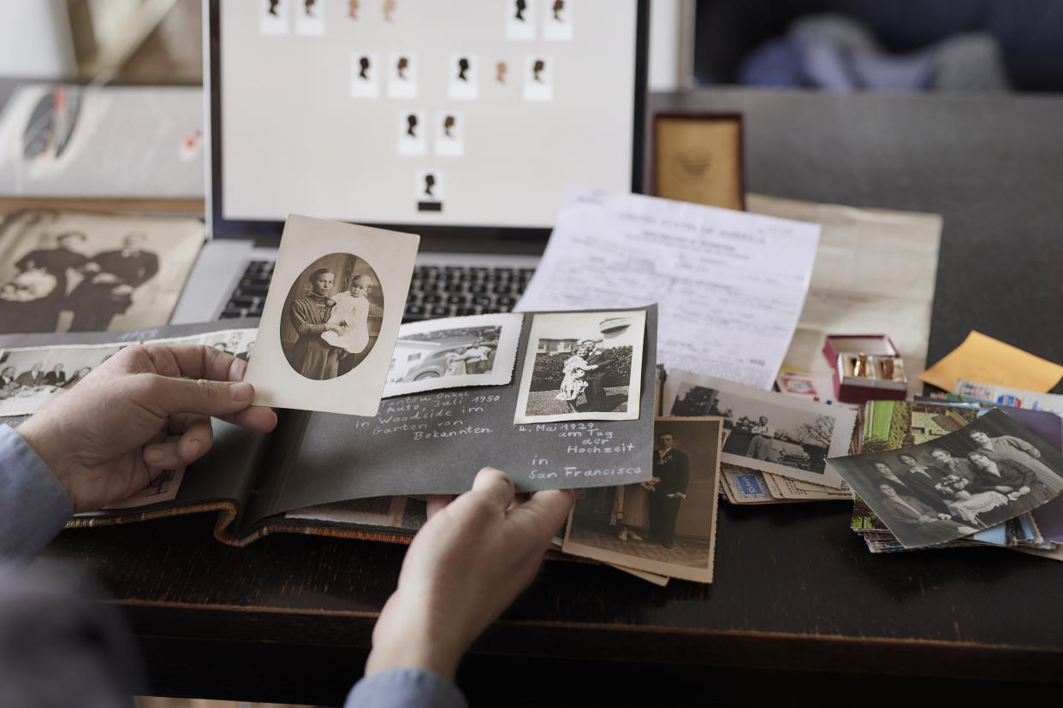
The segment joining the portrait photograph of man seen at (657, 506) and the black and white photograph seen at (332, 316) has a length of 25.2 cm.
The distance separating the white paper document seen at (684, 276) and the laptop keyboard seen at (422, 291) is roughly 23.1 cm.
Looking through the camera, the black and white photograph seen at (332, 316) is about 72.1 cm away.
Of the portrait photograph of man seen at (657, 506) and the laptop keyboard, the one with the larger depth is the laptop keyboard.
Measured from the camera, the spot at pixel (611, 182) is 101.7 cm away.
